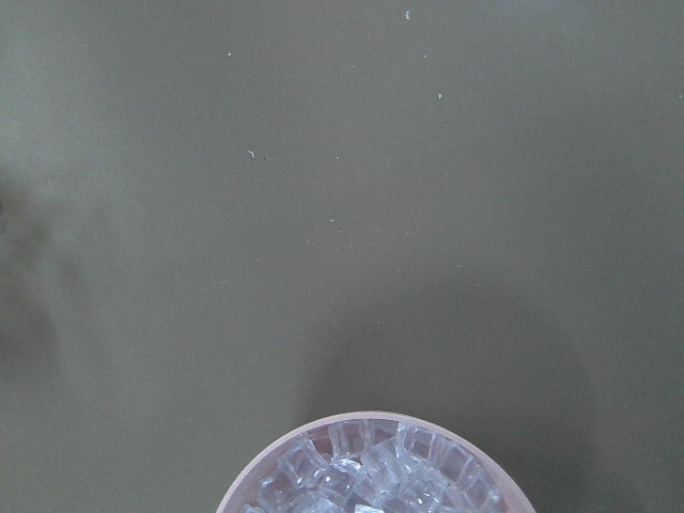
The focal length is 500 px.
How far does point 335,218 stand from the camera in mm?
384

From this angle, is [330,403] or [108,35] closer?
[330,403]

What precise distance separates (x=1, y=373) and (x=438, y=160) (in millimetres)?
389

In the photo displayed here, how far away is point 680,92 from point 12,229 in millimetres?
534

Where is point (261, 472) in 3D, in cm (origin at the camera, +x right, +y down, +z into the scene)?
(-4.9, 13.0, 30.2)

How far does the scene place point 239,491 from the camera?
11.40 inches

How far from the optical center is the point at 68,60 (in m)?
0.42

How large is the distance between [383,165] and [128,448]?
296mm

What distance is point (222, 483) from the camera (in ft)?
1.24

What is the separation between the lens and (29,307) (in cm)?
40.4

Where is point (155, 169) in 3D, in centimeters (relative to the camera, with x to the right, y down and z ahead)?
(-15.1, -7.3, 40.2)

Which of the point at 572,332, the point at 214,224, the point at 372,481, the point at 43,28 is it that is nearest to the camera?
the point at 372,481

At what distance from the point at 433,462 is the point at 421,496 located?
0.02 m

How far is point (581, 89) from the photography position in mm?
373

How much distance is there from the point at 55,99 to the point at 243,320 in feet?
0.81

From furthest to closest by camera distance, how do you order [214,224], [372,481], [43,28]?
[43,28]
[214,224]
[372,481]

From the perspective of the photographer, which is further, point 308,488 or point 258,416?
point 258,416

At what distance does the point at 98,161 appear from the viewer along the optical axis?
1.336ft

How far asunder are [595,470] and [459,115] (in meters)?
0.28

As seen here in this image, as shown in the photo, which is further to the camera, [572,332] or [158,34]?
[158,34]

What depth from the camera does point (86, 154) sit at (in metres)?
0.41

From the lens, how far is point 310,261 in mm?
383

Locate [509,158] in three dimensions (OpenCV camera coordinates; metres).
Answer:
(0.125, -0.076, 0.374)
